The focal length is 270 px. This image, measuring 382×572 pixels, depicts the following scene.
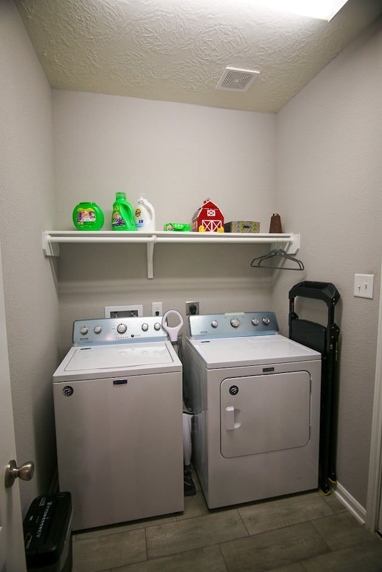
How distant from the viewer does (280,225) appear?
80.6 inches

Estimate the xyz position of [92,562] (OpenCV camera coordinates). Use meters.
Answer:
(-0.45, 1.27, 1.25)

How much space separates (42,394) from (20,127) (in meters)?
1.34

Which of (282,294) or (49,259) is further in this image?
(282,294)

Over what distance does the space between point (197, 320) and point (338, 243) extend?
100 cm

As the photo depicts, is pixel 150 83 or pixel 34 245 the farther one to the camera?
pixel 150 83

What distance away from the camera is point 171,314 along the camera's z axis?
6.89 ft

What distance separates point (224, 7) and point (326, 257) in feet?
4.40

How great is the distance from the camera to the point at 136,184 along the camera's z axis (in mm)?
1990

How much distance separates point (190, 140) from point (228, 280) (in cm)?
110

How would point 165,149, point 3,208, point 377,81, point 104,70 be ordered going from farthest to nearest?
point 165,149 → point 104,70 → point 377,81 → point 3,208

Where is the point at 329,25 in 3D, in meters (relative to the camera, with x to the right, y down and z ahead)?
(0.67, -1.26, 1.32)

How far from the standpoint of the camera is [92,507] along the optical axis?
1.37m

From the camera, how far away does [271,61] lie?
156cm

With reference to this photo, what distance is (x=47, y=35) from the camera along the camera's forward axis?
1358 millimetres

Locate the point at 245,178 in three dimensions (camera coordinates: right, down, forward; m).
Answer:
(0.43, -0.86, 2.17)

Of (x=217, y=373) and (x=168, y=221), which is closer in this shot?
(x=217, y=373)

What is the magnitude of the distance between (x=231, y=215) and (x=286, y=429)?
152cm

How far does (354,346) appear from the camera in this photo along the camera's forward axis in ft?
4.81

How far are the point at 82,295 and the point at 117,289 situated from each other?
246 millimetres

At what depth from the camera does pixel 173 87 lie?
5.90 ft

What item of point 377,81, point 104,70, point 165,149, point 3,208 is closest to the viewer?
point 3,208

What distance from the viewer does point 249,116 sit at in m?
2.12
